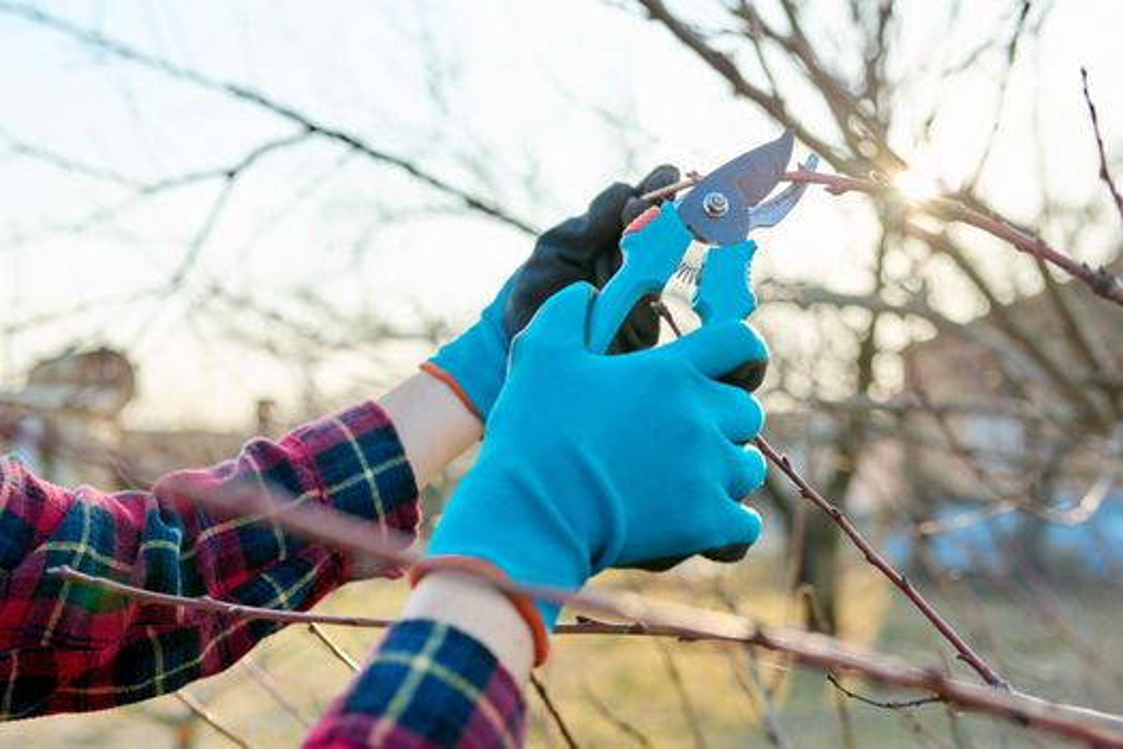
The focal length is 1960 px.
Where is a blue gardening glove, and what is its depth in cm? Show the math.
Pixel: (608, 459)
Edges: (420, 566), (762, 356)
Size in pixels = √((762 - 420)² + (566 - 356)²) = 401 px
True size ≈ 16.7 cm
Depth = focal length × true size / size in pixels = 1960 × 16.7 / 401 = 81.6 cm
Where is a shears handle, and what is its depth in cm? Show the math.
Pixel: (638, 270)
Edges: (589, 347), (674, 208)
Size in pixels = √((674 - 589)² + (347 - 208)²) = 163 px
True size ≈ 7.5 cm
Depth = focal length × true size / size in pixels = 1960 × 7.5 / 163 = 90.2 cm
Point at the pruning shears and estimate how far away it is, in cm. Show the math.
Pixel: (709, 225)
Edges: (589, 339), (816, 157)
Size in pixels = √((816 - 589)² + (339 - 157)²) = 291 px
True size ≈ 13.5 cm
Depth = focal length × true size / size in pixels = 1960 × 13.5 / 291 = 90.9 cm
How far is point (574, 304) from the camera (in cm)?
86.4
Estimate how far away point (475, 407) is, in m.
1.097
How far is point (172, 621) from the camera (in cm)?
104.1
